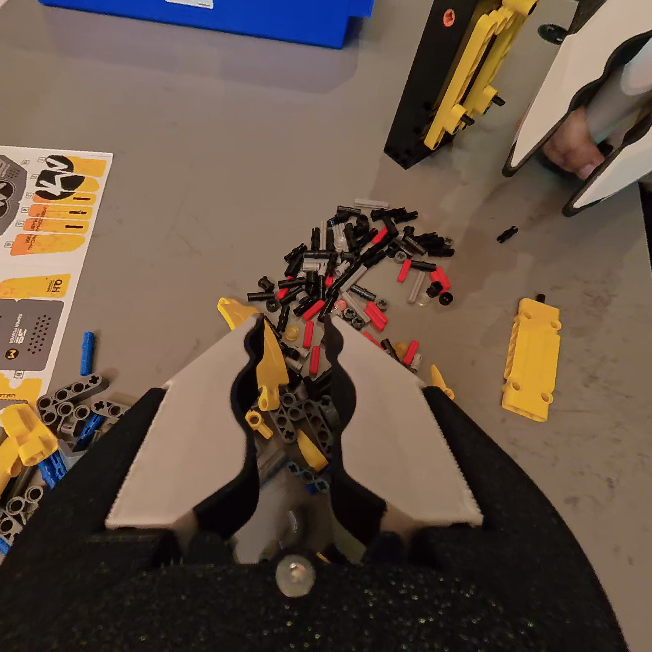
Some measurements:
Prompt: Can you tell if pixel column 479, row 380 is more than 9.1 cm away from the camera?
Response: Yes

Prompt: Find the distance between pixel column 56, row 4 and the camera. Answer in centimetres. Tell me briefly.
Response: Pixel column 56, row 4 sits 30.4 cm from the camera.

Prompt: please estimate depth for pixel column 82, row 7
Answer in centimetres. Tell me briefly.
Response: The range from the camera to pixel column 82, row 7 is 30.5 cm.

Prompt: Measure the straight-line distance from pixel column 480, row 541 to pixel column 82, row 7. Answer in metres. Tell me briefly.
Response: Pixel column 82, row 7 lies at a distance from pixel column 480, row 541 of about 0.460 m.

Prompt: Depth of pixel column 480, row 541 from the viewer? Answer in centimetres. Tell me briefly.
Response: From the lens, pixel column 480, row 541 is about 6.0 cm away.

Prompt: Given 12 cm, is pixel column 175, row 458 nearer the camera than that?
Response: Yes

